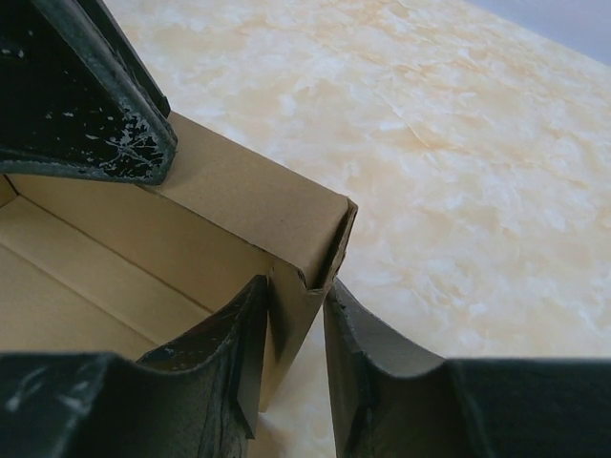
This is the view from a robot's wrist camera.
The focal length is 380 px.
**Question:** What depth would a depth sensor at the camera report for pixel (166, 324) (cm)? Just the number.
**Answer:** 20.4

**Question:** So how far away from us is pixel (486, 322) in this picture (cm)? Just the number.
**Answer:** 23.3

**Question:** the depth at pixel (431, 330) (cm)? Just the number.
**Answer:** 22.6

